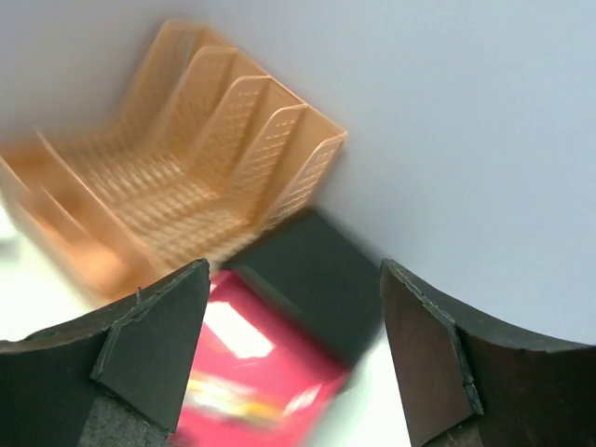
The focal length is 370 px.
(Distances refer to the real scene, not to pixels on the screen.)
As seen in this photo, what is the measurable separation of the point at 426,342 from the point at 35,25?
0.588 m

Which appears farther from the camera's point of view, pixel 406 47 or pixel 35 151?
pixel 35 151

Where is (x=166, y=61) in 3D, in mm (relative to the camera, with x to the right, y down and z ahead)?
(-235, -269, 612)

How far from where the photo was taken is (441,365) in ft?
0.267

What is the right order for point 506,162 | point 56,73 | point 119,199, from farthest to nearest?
point 119,199, point 56,73, point 506,162

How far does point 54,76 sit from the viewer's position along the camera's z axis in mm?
511

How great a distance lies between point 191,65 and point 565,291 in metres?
0.628

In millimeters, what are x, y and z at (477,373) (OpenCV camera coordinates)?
(31, 27, 64)

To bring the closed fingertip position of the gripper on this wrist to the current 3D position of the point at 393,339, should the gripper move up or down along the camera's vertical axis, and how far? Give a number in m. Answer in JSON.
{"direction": "down", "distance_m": 0.022}

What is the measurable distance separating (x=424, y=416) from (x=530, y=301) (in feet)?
1.658

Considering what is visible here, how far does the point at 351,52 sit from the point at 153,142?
1.347 feet

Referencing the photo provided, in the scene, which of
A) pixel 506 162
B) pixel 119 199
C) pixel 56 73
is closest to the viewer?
pixel 506 162

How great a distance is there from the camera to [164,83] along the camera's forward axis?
63.9cm

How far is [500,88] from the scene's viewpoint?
17.17 inches

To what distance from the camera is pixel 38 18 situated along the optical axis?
453mm

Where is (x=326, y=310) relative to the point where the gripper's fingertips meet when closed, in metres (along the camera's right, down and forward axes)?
(0.028, 0.078, 0.246)

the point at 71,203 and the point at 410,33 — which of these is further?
the point at 71,203

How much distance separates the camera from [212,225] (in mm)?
622

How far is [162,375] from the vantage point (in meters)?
0.104

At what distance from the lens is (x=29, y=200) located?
18.83 inches

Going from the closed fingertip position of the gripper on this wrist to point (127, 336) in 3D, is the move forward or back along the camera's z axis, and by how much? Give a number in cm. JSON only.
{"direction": "back", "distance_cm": 6.6}

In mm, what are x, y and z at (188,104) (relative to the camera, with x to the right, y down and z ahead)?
(-203, -203, 632)

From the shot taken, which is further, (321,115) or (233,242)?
(233,242)

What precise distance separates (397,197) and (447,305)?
478mm

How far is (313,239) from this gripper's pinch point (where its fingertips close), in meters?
0.323

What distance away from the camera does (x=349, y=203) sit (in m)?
0.603

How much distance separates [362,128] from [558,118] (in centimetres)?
24.4
